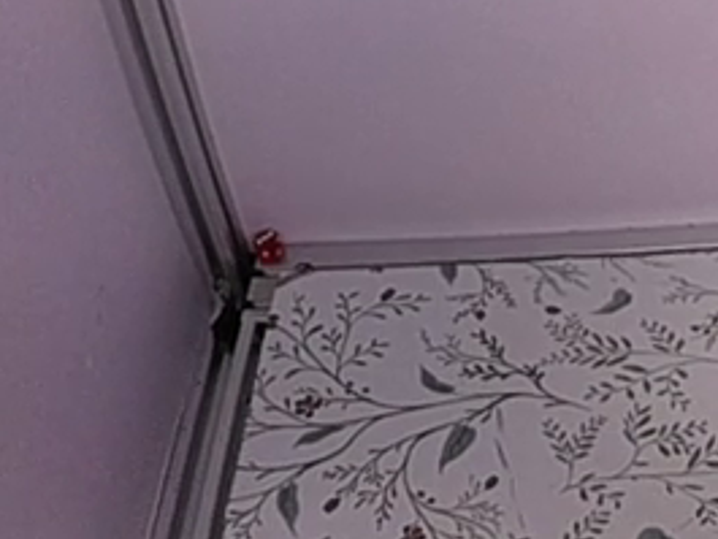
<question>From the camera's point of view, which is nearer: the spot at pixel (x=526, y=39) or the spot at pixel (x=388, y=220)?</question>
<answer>The spot at pixel (x=526, y=39), it seems.</answer>
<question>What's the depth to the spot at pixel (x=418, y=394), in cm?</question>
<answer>Close to 52.2 centimeters.</answer>
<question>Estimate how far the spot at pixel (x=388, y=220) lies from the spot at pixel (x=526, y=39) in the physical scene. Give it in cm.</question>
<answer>Around 16.8 centimeters, point to point.</answer>
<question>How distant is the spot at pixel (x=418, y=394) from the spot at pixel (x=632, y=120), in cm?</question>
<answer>Somewhere around 21.0 centimeters.</answer>
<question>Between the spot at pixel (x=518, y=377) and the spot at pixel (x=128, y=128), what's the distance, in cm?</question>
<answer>I get 26.8 centimeters.</answer>
